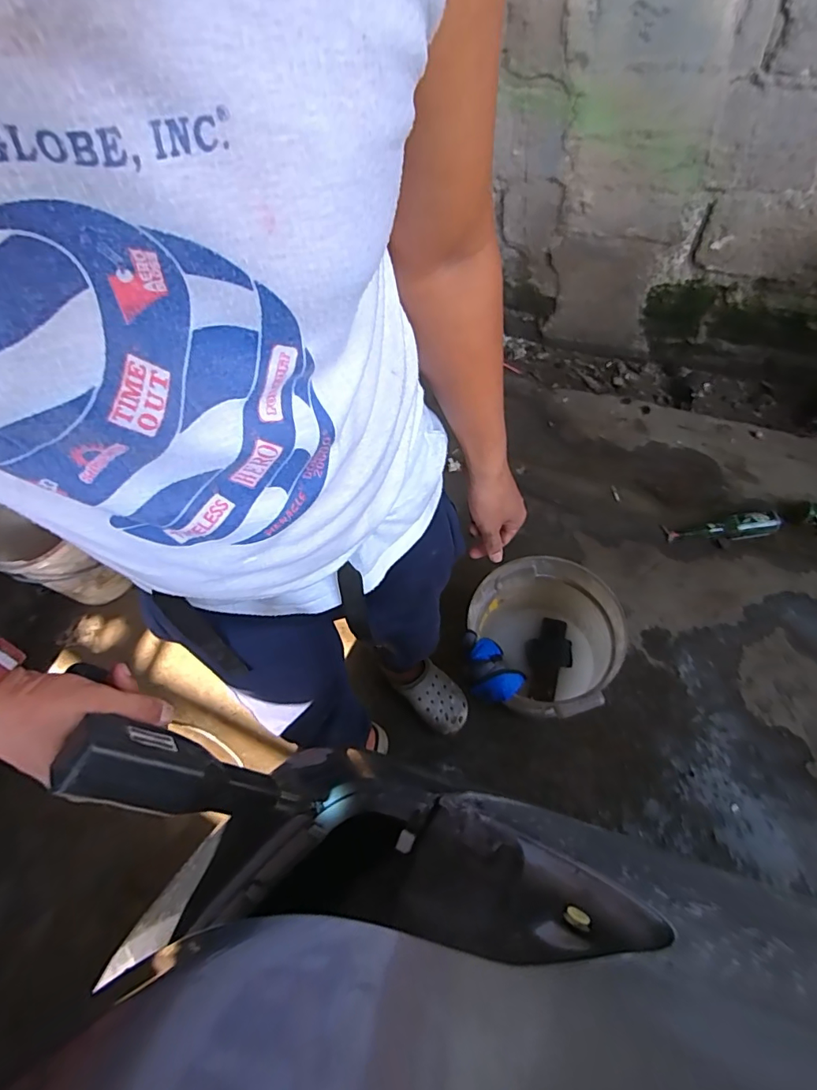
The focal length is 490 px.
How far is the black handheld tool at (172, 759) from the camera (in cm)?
38.6
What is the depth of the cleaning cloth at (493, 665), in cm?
97.3
